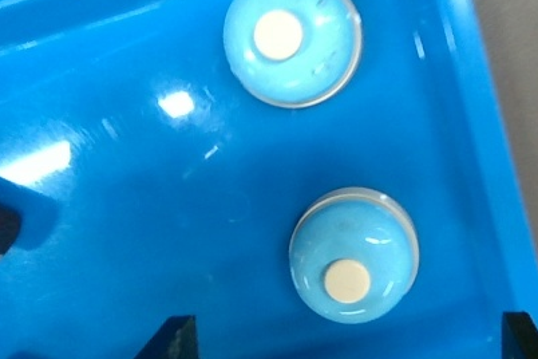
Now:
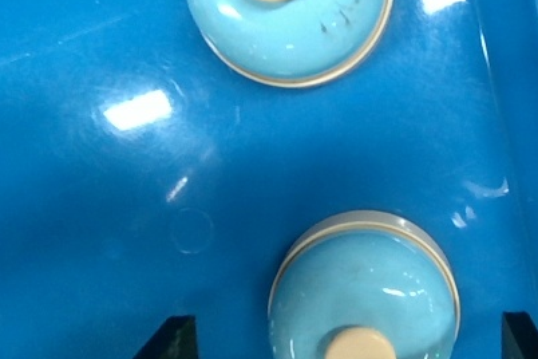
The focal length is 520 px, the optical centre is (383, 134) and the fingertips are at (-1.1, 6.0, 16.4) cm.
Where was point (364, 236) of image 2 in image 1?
[349, 203]
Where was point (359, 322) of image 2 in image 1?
[345, 256]
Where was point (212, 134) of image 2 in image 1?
[247, 139]
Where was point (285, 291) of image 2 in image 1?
[299, 241]
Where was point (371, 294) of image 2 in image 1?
[353, 239]
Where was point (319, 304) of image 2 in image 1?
[321, 247]
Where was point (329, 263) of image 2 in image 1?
[327, 222]
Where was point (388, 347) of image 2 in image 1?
[365, 271]
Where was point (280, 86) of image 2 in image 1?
[289, 107]
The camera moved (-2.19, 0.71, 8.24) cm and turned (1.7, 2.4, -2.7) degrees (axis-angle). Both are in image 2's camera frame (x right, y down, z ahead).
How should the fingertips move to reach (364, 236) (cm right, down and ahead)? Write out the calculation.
Same point in image 1: (349, 203)
Lens distortion: small
With the camera's turn undone = (349, 203) rotated by (-1.7, -2.4, 2.7) degrees = (323, 217)
Shift in x = 323 - 364 = -41 px
Pixels from centre = 323 - 383 = -60 px
Depth = (focal length * move right - pixels from centre * move ahead) / shift = (520 * (-2.19) - (-60) * 8.24) / (-41) = (-1138.8 - (-494.4)) / (-41) = -644.4 / (-41) = 15.7 cm
Right of the camera = (x - centre x) * depth / focal length = (364 - 383) * 15.7 / 520 = -0.6 cm
Down from the camera = (y - centre y) * depth / focal length = (236 - 134) * 15.7 / 520 = 3.1 cm
Offset = (right, down, depth) - fingertips = (-0.6, 3.1, 15.7) - (-1.1, 6.0, 16.4) = (0.5, -2.9, -0.7) cm
Would closing now pinch that exact spot? no
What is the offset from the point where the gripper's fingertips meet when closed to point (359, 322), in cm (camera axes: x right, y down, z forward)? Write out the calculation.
Same point in image 1: (345, 256)
Lens distortion: small
With the camera's turn undone = (345, 256) rotated by (-1.7, -2.4, 2.7) degrees = (317, 270)
Shift in y = 270 - 322 = -52 px
Pixels from centre = 270 - 134 = 136 px
Depth = (focal length * move down - pixels from centre * move ahead) / shift = (520 * 0.71 - 136 * 8.24) / (-52) = (369.2 - 1120.64) / (-52) = -751.44 / (-52) = 14.5 cm
Right of the camera = (x - centre x) * depth / focal length = (359 - 383) * 14.5 / 520 = -0.7 cm
Down from the camera = (y - centre y) * depth / focal length = (322 - 134) * 14.5 / 520 = 5.2 cm
Offset = (right, down, depth) - fingertips = (-0.7, 5.2, 14.5) - (-1.1, 6.0, 16.4) = (0.4, -0.8, -1.9) cm
Would closing now pinch that exact spot? yes
